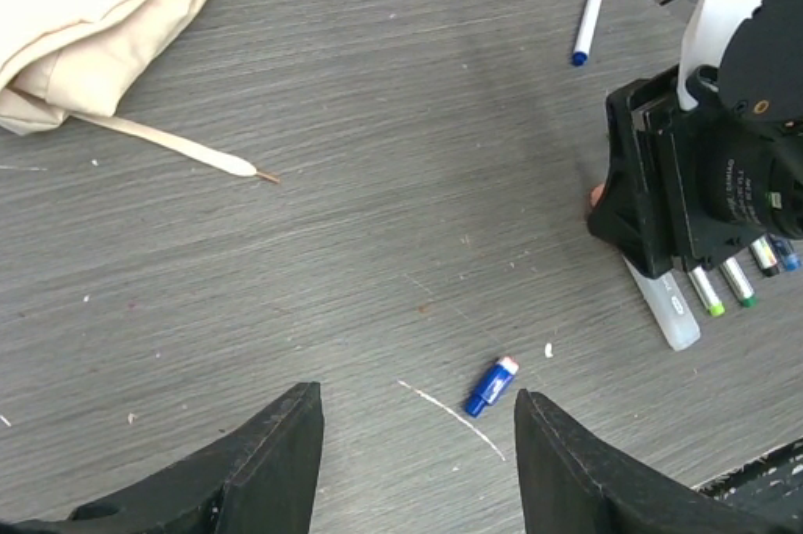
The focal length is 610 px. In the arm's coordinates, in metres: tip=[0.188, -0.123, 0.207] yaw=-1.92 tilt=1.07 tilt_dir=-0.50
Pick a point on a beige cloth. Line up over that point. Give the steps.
Beige cloth: pixel (41, 36)
Where the gripper would land: (321, 412)
Offset right in the picture ~ -0.138 m
Offset up in the picture ~ 0.162 m
Picture right, in the arm's axes = (cos(yaw), sin(yaw)) = (cos(-1.92), sin(-1.92)) = (-0.342, -0.940)
Picture up, in the arm's axes = (-sin(yaw), cos(yaw)) = (0.940, -0.342)
Move = offset right * picture right + offset up * picture up = -0.138 * (-0.342, -0.940) + 0.162 * (0.940, -0.342) = (0.199, 0.074) m
Goal = tip + move = (0.188, -0.123) + (0.199, 0.074) = (0.387, -0.049) m
Distance to move = sqrt(0.199**2 + 0.074**2) = 0.212 m
Lined up already (within 0.02 m)? 0.212 >= 0.02, so no
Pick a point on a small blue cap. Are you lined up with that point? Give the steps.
Small blue cap: pixel (475, 403)
Where the gripper would land: (321, 412)
Offset right in the picture ~ 0.087 m
Offset up in the picture ~ 0.007 m
Picture right, in the arm's axes = (cos(yaw), sin(yaw)) = (cos(-1.92), sin(-1.92)) = (-0.342, -0.940)
Picture up, in the arm's axes = (-sin(yaw), cos(yaw)) = (0.940, -0.342)
Move = offset right * picture right + offset up * picture up = 0.087 * (-0.342, -0.940) + 0.007 * (0.940, -0.342) = (-0.023, -0.084) m
Goal = tip + move = (0.188, -0.123) + (-0.023, -0.084) = (0.165, -0.207) m
Distance to move = sqrt((-0.023)**2 + (-0.084)**2) = 0.087 m
Lined up (within 0.02 m)? 0.087 >= 0.02, so no
